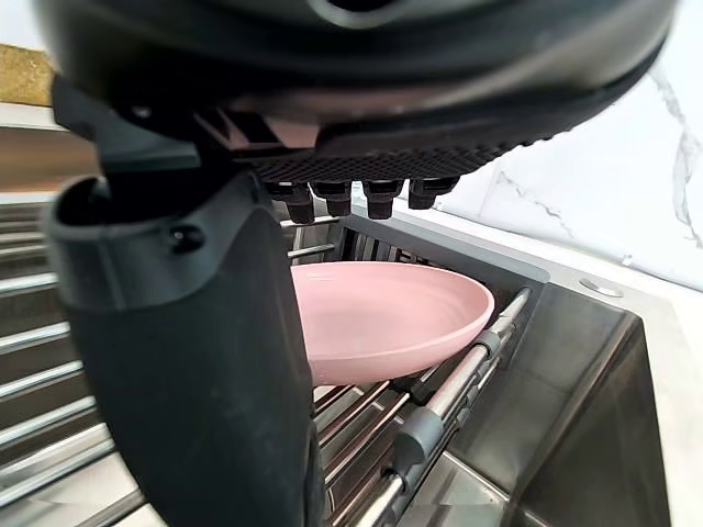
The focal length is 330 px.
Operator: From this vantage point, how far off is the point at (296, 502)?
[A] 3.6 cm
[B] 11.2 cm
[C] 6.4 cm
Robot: C
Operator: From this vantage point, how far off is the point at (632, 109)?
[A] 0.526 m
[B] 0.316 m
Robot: B
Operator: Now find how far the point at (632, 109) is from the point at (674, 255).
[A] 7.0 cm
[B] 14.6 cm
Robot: B
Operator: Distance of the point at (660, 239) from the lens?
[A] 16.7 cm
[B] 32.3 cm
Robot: B
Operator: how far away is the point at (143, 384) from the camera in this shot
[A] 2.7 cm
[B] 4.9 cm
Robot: B
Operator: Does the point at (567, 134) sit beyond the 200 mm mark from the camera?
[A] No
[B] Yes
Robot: B
